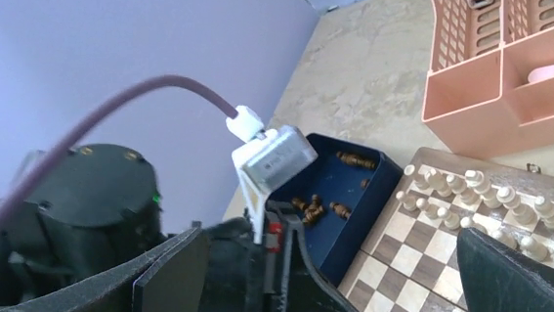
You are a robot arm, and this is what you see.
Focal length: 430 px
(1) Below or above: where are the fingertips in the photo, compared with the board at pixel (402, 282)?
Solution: The fingertips appear above the board at pixel (402, 282) in the photo.
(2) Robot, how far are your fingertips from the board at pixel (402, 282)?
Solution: It's 30.5 centimeters.
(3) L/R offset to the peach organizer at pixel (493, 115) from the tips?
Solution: I'd say 15.1 centimeters right.
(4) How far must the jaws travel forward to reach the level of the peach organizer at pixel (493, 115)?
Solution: Looks like 22.7 centimeters.
